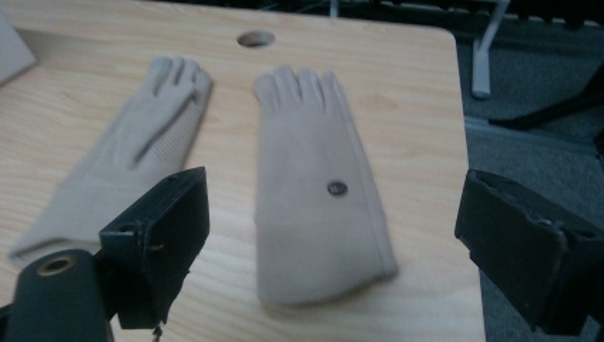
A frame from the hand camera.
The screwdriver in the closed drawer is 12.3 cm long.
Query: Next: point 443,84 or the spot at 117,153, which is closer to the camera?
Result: The closer one is the spot at 117,153.
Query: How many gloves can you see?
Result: Two
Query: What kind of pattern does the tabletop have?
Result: Light wood grain
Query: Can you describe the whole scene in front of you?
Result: Two beige gloves lie on a light wooden tabletop, and the one nearer the middle has a dark round button on it. My black gripper jaws are visible at the left and right edges. Beyond the table there is a dark grey floor with some metal and black supports.
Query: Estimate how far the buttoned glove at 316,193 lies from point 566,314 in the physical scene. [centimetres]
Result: It's about 16.4 cm.
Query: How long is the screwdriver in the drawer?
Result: 12.3 cm
